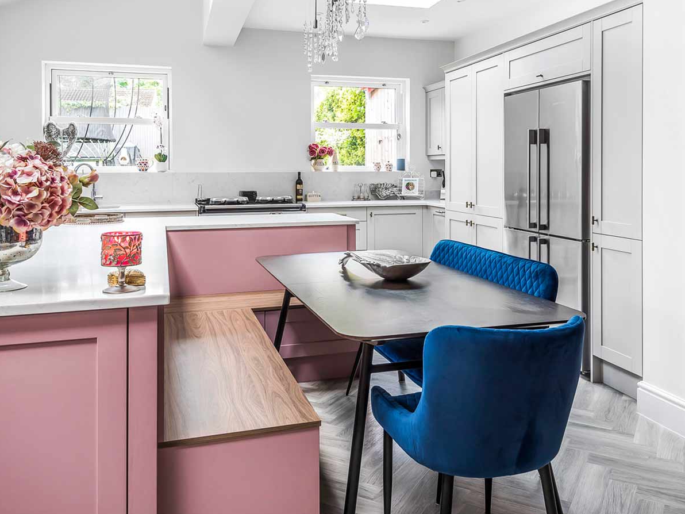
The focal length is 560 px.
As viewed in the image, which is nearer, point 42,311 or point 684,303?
point 42,311

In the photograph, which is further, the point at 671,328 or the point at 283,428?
the point at 671,328

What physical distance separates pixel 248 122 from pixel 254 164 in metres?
0.43

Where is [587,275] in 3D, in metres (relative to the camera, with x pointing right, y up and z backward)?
(1.46, -0.11, -3.49)

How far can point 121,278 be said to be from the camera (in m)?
1.35

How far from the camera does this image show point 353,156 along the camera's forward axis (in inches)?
251

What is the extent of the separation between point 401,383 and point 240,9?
2.99 metres

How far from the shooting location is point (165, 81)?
5.52m

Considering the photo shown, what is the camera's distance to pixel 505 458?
59.3 inches

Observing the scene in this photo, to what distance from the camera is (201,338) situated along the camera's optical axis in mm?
2412

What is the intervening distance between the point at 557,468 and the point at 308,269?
52.1 inches

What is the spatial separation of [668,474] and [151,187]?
15.4ft

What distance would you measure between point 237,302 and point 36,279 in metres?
1.65

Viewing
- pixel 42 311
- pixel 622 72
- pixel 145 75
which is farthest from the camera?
pixel 145 75

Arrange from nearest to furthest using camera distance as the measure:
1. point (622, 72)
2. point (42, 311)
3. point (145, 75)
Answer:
point (42, 311)
point (622, 72)
point (145, 75)

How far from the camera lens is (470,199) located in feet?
15.9

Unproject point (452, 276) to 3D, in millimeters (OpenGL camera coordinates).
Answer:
(473, -86, -2486)

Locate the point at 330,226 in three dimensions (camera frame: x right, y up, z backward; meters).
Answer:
(-0.08, 0.19, -3.49)

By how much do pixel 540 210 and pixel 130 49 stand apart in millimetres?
4006

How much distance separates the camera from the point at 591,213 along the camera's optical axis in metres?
3.42

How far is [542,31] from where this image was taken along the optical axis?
3771mm

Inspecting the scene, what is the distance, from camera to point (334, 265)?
2.70 metres

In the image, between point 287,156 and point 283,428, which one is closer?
point 283,428
